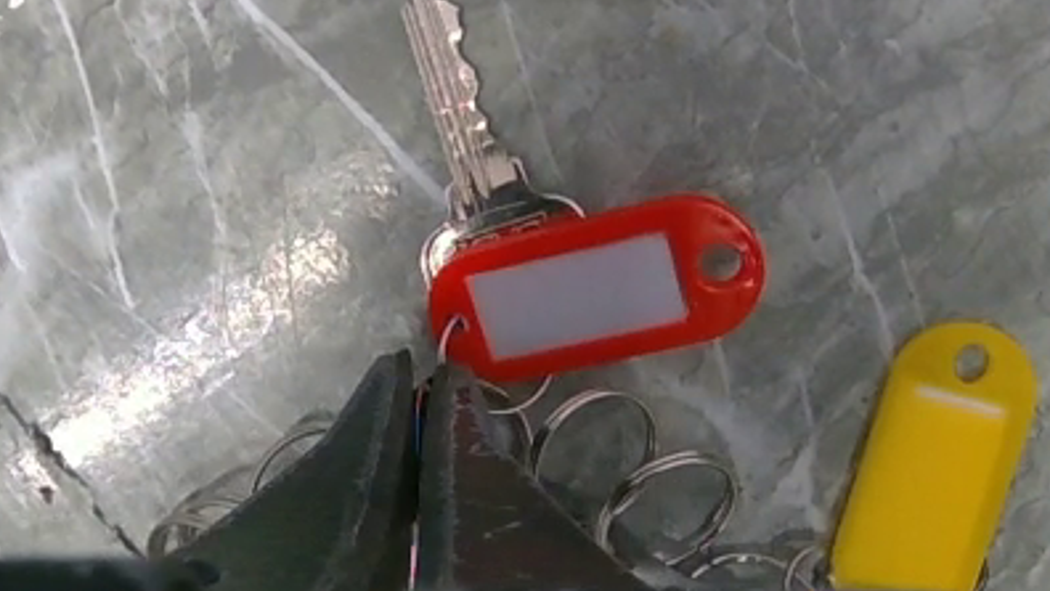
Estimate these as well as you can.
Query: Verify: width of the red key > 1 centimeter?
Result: yes
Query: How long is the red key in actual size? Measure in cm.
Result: about 4.8 centimeters
